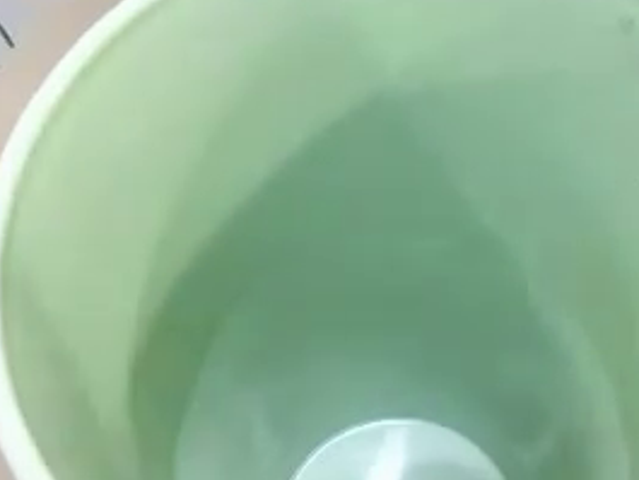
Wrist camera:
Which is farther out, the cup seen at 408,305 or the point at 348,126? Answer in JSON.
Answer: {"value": "cup seen at 408,305"}
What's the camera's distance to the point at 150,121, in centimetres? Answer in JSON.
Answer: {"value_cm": 11.0}
